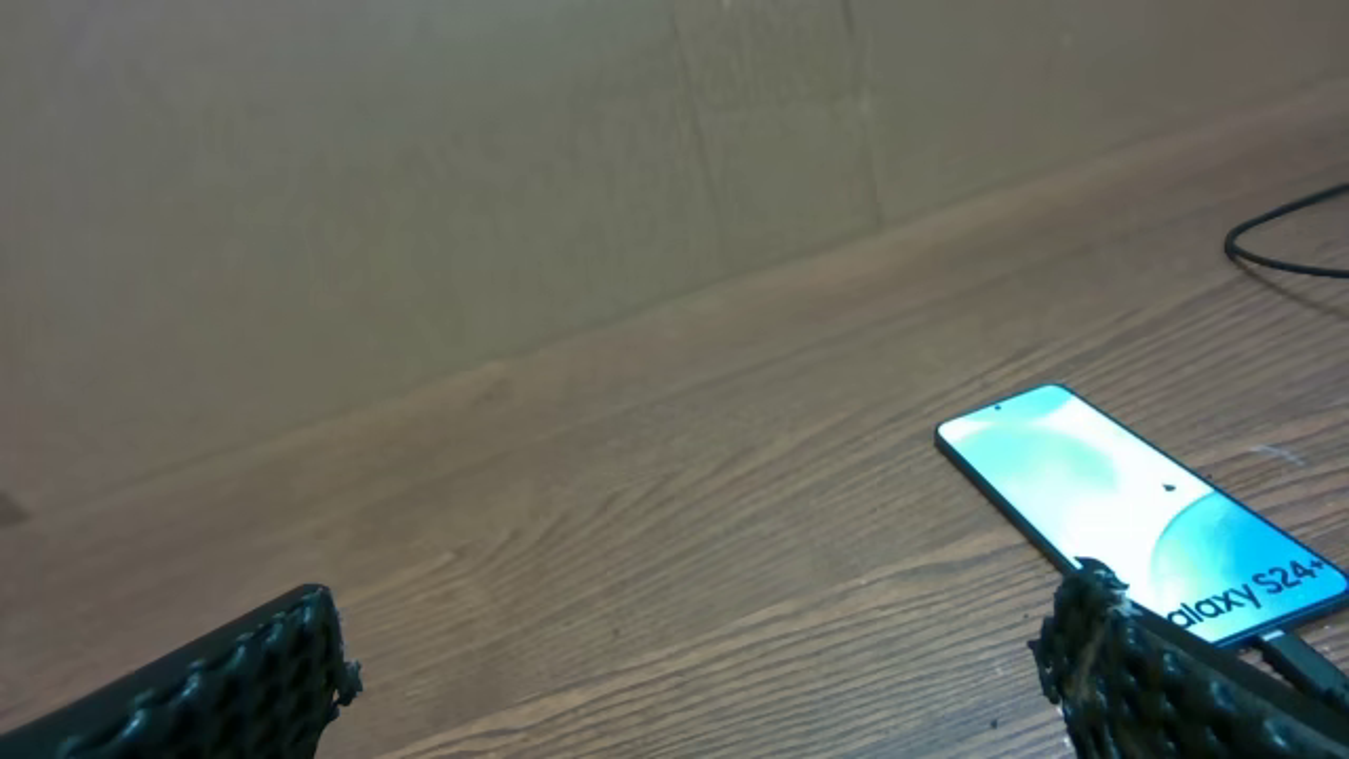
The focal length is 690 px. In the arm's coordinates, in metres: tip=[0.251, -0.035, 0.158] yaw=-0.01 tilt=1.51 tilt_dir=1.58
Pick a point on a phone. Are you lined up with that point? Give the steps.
Phone: at (1099, 496)
Going straight down, the gripper lands: below the picture
Gap right in the picture ≈ 0.150 m
Gap up in the picture ≈ 0.166 m
Picture right, in the arm's axes = (cos(yaw), sin(yaw)) = (cos(-0.01), sin(-0.01)) = (1.000, -0.010)
Picture up, in the arm's axes = (-sin(yaw), cos(yaw)) = (0.010, 1.000)
Move = gap right × picture right + gap up × picture up = 0.150 × (1.000, -0.010) + 0.166 × (0.010, 1.000) = (0.152, 0.165) m
Target = tip + move = (0.251, -0.035) + (0.152, 0.165) = (0.403, 0.130) m
Distance to move = √(0.152² + 0.165²) = 0.224 m
Lined up (within 0.02 m)? 0.224 ≥ 0.02, so no
